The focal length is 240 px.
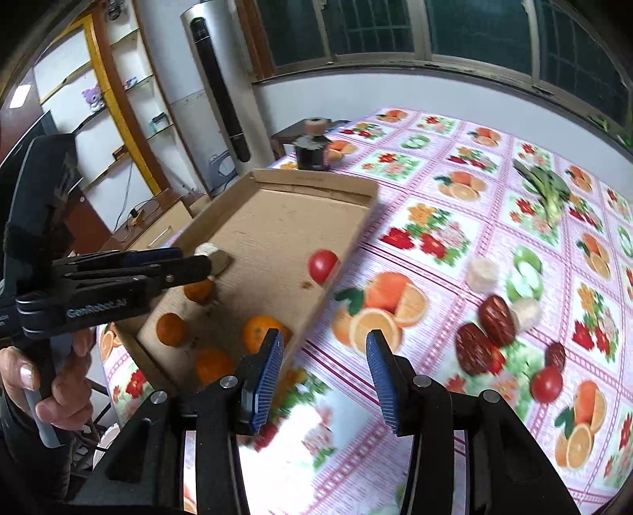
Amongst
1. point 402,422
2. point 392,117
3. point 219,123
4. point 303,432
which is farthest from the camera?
point 219,123

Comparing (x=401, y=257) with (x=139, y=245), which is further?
(x=139, y=245)

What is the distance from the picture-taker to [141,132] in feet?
3.968

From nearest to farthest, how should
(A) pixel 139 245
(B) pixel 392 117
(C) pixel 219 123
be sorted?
(B) pixel 392 117 < (A) pixel 139 245 < (C) pixel 219 123

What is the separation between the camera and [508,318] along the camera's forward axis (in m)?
0.151

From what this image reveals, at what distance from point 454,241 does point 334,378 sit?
7.48 inches

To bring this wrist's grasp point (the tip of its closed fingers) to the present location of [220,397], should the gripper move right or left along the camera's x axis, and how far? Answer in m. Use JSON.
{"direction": "left", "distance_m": 0.035}

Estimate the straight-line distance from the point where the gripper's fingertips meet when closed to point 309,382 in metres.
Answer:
0.072

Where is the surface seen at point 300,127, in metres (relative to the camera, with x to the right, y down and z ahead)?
(-0.149, -0.975, 1.431)

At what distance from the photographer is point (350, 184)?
28.5cm

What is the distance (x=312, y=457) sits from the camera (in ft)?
0.460

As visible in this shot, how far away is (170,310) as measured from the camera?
0.242 metres

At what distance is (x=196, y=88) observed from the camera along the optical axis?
1.397 m

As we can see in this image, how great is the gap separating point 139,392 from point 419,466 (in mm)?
269

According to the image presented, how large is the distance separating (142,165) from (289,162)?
5.799 ft

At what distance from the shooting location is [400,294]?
0.215 m

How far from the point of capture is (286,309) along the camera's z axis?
0.221 meters

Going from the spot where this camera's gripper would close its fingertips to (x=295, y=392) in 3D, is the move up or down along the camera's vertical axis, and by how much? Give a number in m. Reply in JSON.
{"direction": "down", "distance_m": 0.058}

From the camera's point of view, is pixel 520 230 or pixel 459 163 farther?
pixel 459 163

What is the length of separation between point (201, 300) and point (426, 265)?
234mm

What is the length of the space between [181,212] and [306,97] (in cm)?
123.7

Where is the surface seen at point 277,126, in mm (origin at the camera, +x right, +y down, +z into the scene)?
(-397, -1276, 1833)

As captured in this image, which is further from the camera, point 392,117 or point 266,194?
point 392,117

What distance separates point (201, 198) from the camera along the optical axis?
1.850 m

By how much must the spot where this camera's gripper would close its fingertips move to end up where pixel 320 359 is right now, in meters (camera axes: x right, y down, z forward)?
(-0.003, 0.034, 0.061)

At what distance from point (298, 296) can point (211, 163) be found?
2.174 metres

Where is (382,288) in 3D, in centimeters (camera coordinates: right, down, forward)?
(5.6, 1.5, 22.3)
